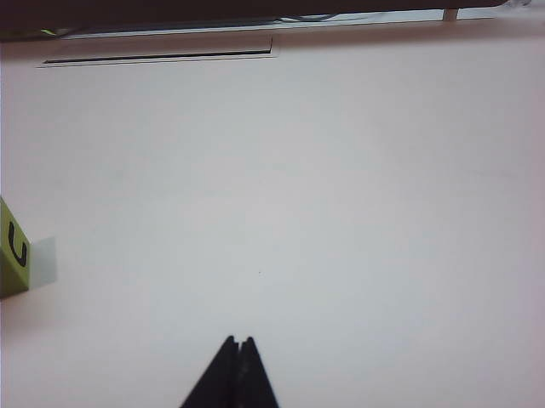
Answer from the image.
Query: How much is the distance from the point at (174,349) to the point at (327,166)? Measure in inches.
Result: 8.5
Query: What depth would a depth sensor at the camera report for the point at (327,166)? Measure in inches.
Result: 14.5
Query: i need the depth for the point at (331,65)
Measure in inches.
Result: 22.3
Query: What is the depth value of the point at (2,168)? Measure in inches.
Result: 15.4
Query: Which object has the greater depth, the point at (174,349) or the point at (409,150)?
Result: point at (409,150)
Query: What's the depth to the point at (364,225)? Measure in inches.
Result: 11.9
